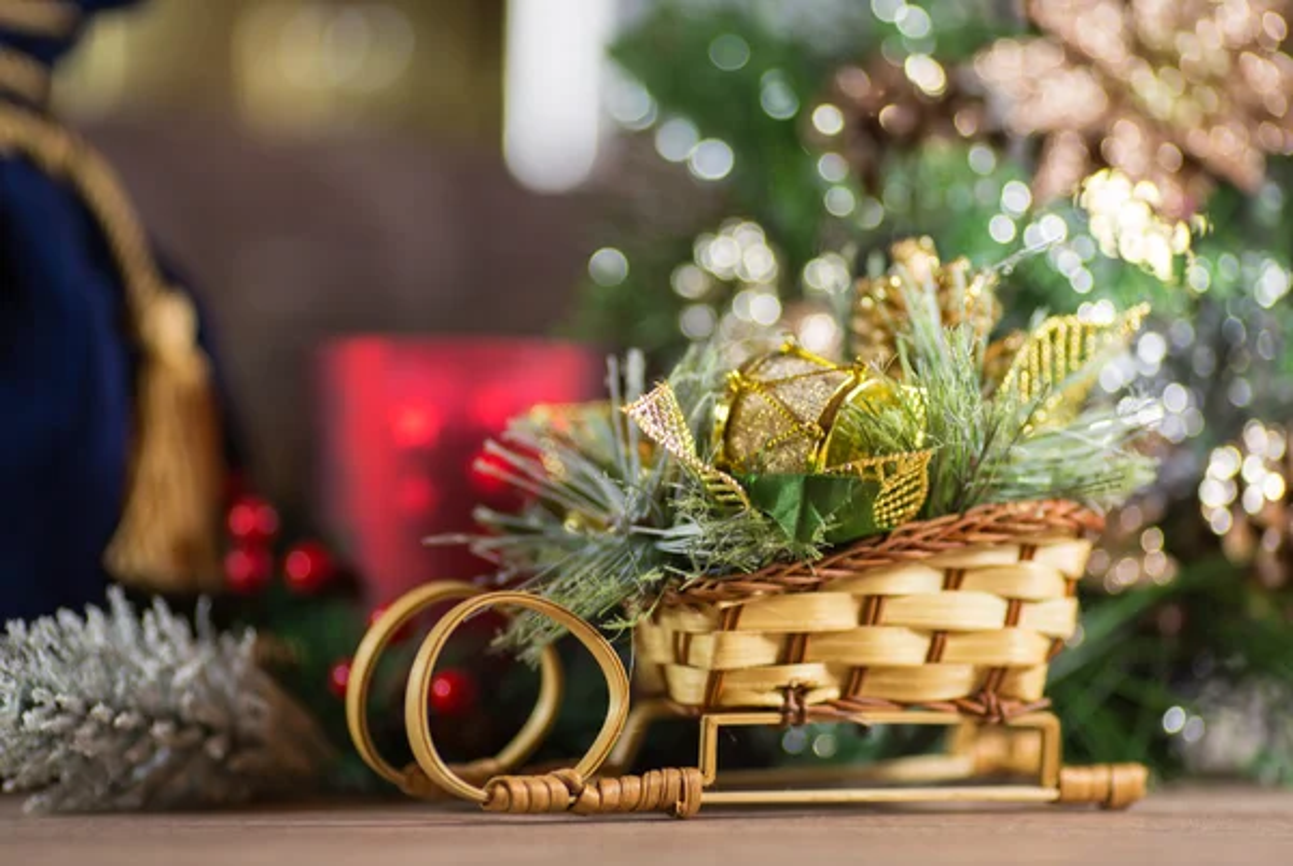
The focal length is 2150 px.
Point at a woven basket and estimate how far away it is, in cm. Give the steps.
Location: (882, 619)
Endpoints: (636, 671), (1080, 576)
Apparent size = sqrt((1080 - 636)^2 + (671 - 576)^2) = 454 px
True size: about 10.9 cm
Depth = focal length * true size / apparent size = 2150 * 10.9 / 454 = 51.6 cm
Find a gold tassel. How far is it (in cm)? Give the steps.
Location: (171, 462)
Endpoints: (169, 591), (177, 291)
Apparent size = sqrt((177 - 169)^2 + (591 - 291)^2) = 300 px
True size: about 9.5 cm
Depth = focal length * true size / apparent size = 2150 * 9.5 / 300 = 68.1 cm
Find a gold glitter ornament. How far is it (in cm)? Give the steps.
Location: (794, 412)
Endpoints: (714, 431), (912, 390)
Apparent size = sqrt((912 - 714)^2 + (431 - 390)^2) = 202 px
True size: about 4.8 cm
Depth = focal length * true size / apparent size = 2150 * 4.8 / 202 = 51.1 cm
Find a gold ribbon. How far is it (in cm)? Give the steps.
Location: (1063, 362)
Endpoints: (998, 397), (1147, 304)
Apparent size = sqrt((1147 - 998)^2 + (397 - 304)^2) = 176 px
True size: about 4.3 cm
Depth = focal length * true size / apparent size = 2150 * 4.3 / 176 = 52.5 cm
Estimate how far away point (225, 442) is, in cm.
70.3
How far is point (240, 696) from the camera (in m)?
0.552
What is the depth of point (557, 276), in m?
0.798
